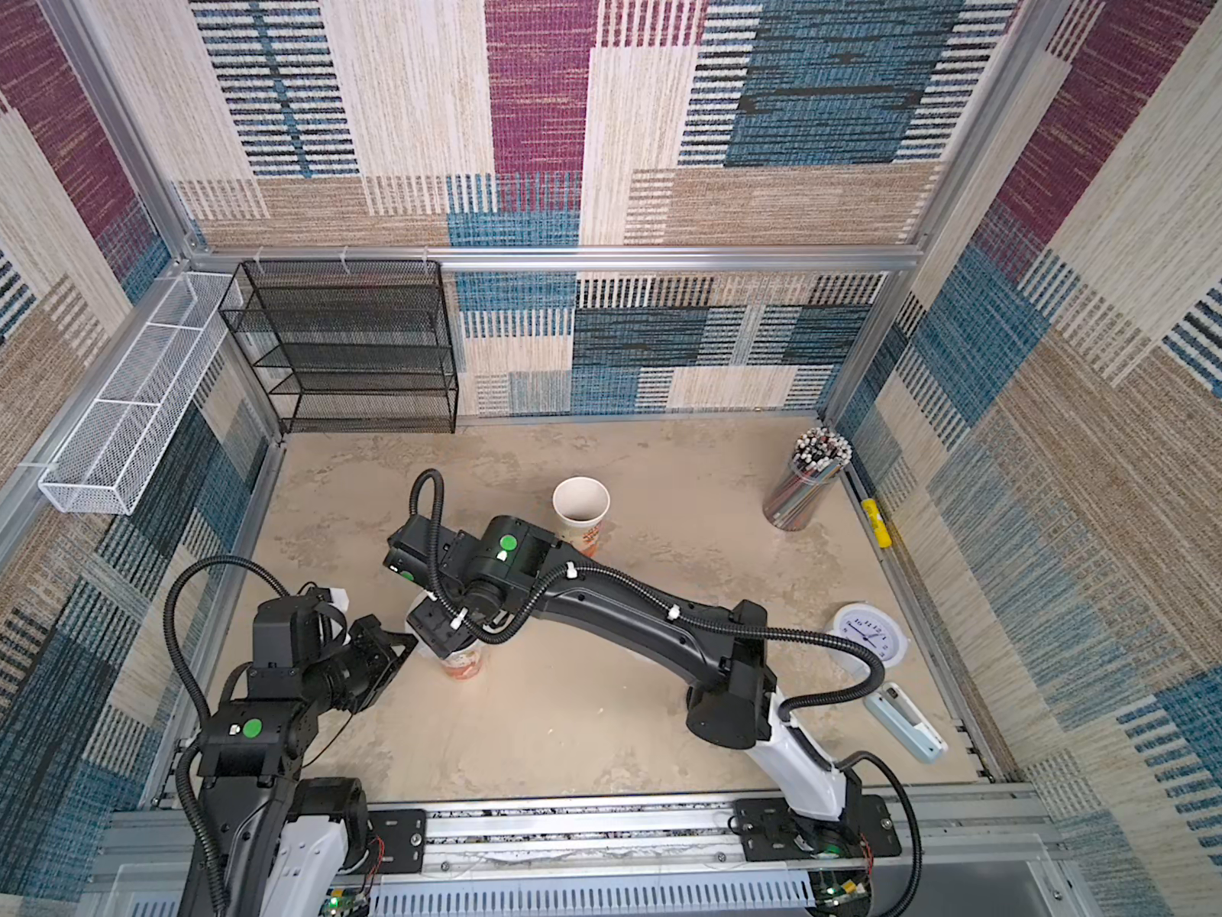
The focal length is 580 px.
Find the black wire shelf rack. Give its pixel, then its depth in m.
(337, 345), 1.125 m
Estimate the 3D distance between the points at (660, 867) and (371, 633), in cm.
47.7
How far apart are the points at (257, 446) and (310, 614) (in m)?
0.759
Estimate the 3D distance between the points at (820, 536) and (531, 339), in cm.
64.6
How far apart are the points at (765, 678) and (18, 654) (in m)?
0.802
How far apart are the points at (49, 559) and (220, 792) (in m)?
0.418
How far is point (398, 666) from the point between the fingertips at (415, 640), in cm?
8.0
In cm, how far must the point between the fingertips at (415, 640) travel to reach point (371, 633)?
10.6
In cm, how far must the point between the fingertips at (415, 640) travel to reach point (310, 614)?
19.8
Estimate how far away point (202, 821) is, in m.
0.462
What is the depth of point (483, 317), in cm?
108.6
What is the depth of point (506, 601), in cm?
51.3
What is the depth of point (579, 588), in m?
0.505
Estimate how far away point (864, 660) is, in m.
0.441
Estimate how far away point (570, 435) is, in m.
1.211
